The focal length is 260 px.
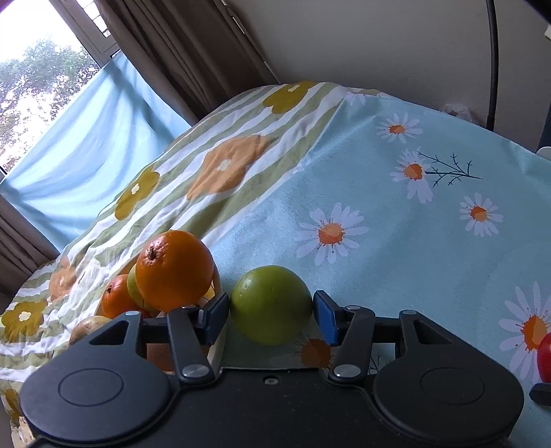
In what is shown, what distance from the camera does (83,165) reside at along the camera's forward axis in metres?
1.13

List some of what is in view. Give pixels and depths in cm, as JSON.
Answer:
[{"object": "daisy tablecloth", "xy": [396, 224], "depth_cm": 18.5}, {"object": "striped flowered cloth", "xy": [223, 165], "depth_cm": 72.9}, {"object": "orange", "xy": [174, 270], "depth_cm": 15.9}, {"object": "green apple", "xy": [270, 303], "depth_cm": 14.0}]

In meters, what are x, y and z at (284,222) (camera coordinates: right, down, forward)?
(0.012, -0.016, 0.241)

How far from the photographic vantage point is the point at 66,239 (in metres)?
1.25

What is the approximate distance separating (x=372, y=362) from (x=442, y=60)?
0.77 m

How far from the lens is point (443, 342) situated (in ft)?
0.22

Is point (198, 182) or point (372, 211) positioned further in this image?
point (198, 182)

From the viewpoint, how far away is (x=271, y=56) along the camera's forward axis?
1069mm

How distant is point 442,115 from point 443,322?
0.21 m

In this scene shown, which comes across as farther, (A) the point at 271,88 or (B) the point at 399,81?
(A) the point at 271,88

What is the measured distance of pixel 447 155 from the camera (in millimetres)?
194

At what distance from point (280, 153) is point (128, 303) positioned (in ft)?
1.72

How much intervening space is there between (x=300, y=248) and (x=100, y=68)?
153.2 cm

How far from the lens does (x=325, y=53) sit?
80.8 cm

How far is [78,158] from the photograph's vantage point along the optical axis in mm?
1093

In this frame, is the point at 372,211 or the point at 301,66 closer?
the point at 372,211

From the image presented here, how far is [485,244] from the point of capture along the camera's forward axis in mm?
138

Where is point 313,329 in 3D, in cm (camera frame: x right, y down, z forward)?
(2.9, 6.2, 16.9)
